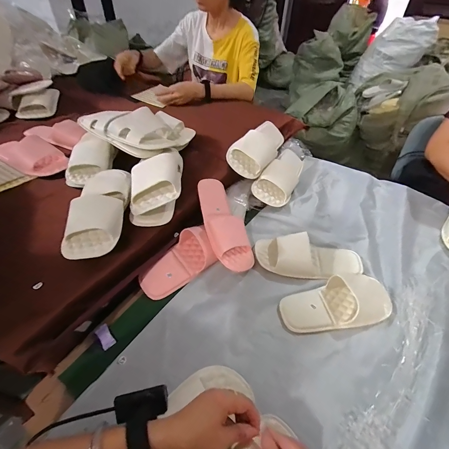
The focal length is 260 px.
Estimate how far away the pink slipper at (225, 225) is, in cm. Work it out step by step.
Edges: (208, 178), (239, 272)
True size across the line of sight ≈ 22.8 cm
Size in the image = √((239 - 208)² + (272 - 178)²) = 99 px
Depth = focal length · true size / size in the image = 260 · 22.8 / 99 = 59.9 cm
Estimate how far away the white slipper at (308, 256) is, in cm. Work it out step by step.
Edges: (254, 253), (360, 258)
True size across the line of sight ≈ 23.9 cm
Size in the image = √((360 - 254)² + (258 - 253)²) = 106 px
Depth = focal length · true size / size in the image = 260 · 23.9 / 106 = 58.6 cm
